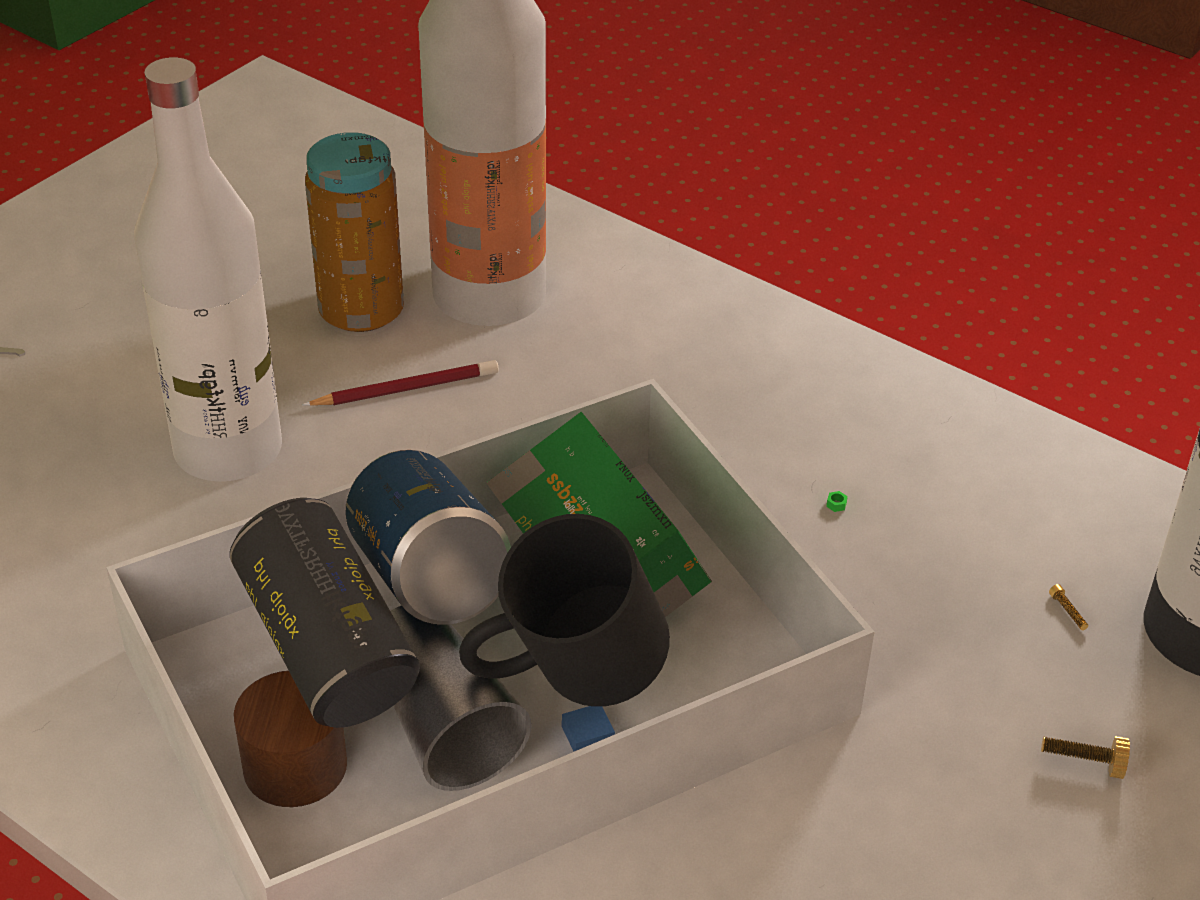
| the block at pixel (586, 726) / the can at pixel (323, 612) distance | 18 cm. |
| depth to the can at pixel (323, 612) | 106 cm. |
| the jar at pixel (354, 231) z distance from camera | 137 cm. |
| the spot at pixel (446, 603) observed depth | 112 cm. |
